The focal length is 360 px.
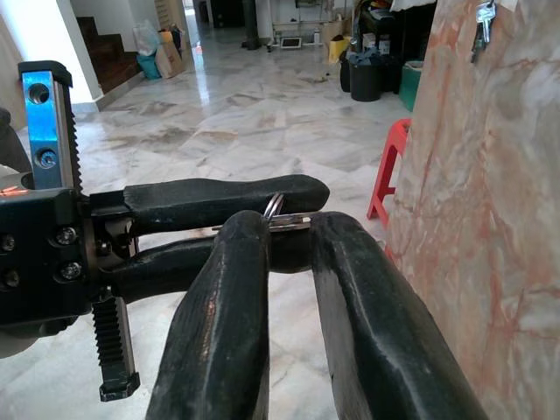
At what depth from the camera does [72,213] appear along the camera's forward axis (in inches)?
3.87

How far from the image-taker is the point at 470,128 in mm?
568

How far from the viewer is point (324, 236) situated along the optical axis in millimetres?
82

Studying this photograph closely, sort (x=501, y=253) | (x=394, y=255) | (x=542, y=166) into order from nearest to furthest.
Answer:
(x=542, y=166) → (x=501, y=253) → (x=394, y=255)

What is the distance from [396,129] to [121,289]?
1163mm

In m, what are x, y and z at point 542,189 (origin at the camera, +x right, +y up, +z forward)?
(0.308, 0.014, 0.416)

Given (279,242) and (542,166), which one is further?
(542,166)

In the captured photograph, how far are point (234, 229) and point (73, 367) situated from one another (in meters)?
1.164

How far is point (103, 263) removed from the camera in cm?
11.0

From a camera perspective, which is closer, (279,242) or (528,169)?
(279,242)

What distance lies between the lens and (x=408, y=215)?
82.2 cm

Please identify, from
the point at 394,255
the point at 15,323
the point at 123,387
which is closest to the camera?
the point at 15,323

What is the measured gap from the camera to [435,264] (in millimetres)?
692

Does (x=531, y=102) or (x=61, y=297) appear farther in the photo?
(x=531, y=102)

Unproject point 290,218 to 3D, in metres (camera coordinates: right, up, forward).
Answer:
(0.002, -0.005, 0.113)

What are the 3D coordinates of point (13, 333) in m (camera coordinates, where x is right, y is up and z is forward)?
(-0.083, -0.041, 0.107)

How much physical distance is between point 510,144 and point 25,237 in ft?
1.769

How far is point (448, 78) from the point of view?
2.093ft

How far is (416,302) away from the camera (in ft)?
0.208

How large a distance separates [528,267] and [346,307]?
485 millimetres

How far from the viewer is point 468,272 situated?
22.63 inches

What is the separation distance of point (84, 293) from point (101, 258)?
0.013 m
